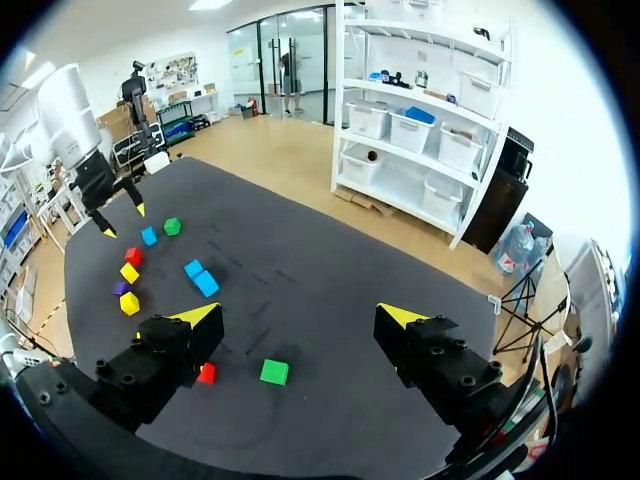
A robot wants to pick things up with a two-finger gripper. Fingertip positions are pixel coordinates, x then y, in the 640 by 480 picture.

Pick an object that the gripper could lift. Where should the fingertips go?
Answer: [[258, 370], [295, 376]]

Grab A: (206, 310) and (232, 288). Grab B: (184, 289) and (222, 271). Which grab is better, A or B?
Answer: B

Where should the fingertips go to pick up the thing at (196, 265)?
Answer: [[192, 290], [213, 272]]

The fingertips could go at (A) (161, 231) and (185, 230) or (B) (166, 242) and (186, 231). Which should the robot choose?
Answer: A

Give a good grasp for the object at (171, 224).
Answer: [[164, 231], [184, 227]]

